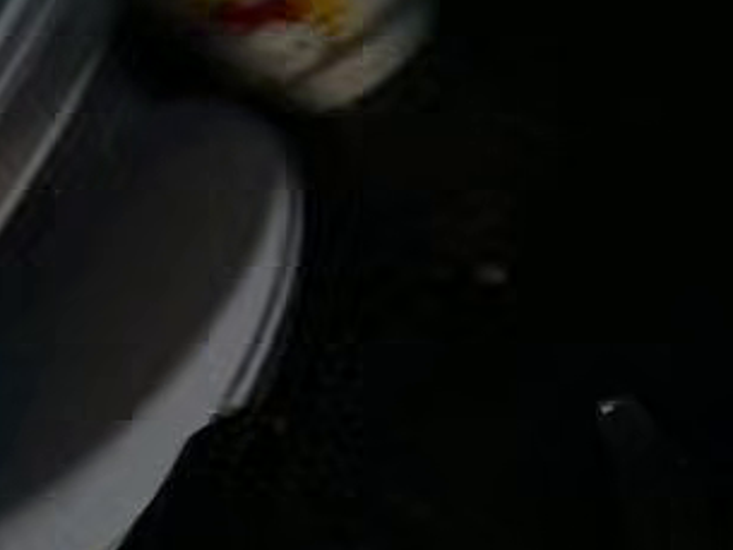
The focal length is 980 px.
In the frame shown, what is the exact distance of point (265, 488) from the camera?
0.10 metres

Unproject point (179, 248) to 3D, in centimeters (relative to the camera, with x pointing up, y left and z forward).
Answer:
(0.9, 6.3, 33.0)

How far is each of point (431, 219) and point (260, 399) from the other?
74 millimetres

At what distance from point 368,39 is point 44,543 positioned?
19.4 centimetres

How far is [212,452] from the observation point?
0.09m

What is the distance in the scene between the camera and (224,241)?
321 mm

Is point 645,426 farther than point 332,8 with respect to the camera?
No

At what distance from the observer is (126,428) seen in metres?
0.30

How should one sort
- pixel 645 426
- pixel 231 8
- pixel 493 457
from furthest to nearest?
pixel 231 8 > pixel 493 457 > pixel 645 426

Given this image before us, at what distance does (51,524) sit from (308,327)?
0.10 m

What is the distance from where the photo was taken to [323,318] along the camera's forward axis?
0.30 m

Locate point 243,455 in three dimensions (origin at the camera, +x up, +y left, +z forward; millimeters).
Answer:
(-17, 11, 92)

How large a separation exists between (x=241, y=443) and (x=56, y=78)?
0.18 m

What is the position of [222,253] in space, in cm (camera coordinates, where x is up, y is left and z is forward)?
(0.7, 4.6, 31.8)

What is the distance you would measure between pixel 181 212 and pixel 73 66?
0.09m

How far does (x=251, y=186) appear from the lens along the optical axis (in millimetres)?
328

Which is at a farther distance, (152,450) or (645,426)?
(152,450)

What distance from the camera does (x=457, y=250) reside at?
0.925 feet

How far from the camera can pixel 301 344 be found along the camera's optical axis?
30.1 cm

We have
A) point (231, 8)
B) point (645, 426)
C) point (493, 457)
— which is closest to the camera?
point (645, 426)

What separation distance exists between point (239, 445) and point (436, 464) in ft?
0.49

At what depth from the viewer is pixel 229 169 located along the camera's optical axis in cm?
33.9
